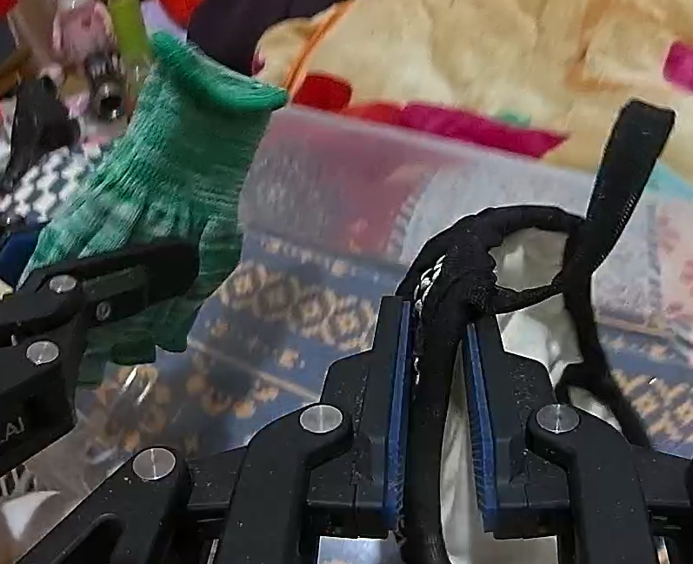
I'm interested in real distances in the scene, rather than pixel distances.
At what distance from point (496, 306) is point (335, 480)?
58 mm

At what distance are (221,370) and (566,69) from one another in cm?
52.0

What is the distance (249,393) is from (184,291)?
73mm

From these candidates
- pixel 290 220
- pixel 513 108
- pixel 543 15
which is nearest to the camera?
pixel 290 220

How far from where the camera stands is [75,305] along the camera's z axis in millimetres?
111

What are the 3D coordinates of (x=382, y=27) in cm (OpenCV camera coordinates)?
(3.9, -32.0, 62.8)

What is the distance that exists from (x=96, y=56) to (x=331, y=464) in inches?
42.53

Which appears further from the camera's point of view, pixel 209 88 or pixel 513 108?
pixel 513 108

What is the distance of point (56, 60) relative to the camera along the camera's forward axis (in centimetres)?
96.1

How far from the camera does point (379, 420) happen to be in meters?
0.084

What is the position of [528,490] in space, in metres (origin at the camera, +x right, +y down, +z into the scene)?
(0.024, 0.030, 0.069)

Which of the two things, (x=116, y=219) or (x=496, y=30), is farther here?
(x=496, y=30)

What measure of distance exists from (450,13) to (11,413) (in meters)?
0.679

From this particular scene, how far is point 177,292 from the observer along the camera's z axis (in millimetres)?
153

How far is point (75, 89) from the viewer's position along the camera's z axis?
3.062 feet

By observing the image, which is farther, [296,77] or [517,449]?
[296,77]

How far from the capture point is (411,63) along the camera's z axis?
59.2cm

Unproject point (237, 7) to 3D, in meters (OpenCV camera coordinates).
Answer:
(-0.176, -0.401, 0.724)

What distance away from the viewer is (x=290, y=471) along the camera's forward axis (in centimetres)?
7.3

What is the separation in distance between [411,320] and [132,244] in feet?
0.265

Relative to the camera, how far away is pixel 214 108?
0.146m

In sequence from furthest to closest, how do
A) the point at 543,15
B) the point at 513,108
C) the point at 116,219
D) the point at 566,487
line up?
the point at 543,15 > the point at 513,108 > the point at 116,219 > the point at 566,487

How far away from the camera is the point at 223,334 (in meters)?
0.233
